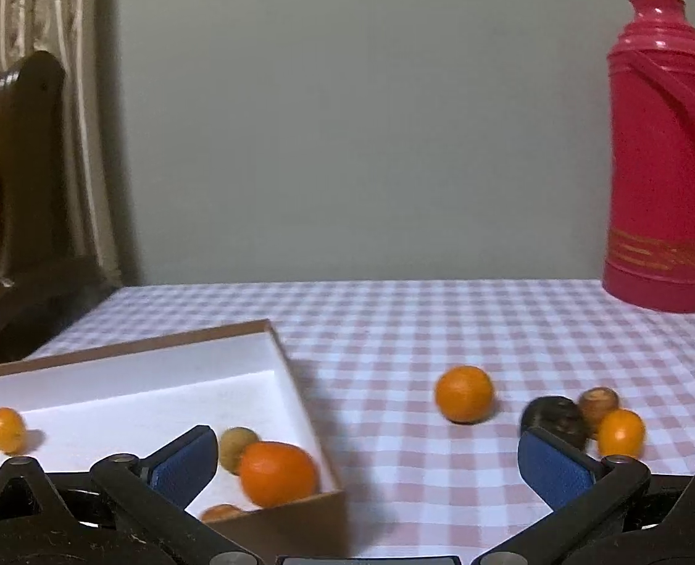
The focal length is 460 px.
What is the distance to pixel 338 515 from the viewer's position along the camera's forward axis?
0.172 meters

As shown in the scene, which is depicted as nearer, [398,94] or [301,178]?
[398,94]

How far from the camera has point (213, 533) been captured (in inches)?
2.65

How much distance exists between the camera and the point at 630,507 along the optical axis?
2.86 inches

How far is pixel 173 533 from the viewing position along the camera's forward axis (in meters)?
0.066

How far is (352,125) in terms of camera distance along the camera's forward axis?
0.578m

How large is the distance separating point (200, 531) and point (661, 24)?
57.0 centimetres

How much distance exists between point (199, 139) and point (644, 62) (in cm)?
57.8

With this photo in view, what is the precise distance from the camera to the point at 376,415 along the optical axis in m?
0.302

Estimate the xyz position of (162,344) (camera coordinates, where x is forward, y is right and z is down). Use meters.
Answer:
(0.340, -0.146, 0.047)

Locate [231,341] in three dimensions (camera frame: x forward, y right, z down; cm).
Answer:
(35.1, -9.1, 4.5)

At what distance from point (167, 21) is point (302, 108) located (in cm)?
27.2

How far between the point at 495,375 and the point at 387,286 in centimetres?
24.5

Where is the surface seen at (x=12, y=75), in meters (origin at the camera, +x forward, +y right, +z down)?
(0.483, -0.483, -0.307)

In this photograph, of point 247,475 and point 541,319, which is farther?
point 541,319

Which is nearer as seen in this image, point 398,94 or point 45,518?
point 45,518

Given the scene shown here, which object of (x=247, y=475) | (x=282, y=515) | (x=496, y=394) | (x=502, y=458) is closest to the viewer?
(x=282, y=515)

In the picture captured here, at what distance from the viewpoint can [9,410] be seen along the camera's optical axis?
0.257m

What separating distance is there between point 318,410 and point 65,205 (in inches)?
22.38

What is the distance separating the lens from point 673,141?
37.1 cm

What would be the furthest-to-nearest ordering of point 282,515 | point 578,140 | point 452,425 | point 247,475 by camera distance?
point 578,140, point 452,425, point 247,475, point 282,515

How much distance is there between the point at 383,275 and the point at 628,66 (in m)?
0.411

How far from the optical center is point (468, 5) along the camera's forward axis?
502mm
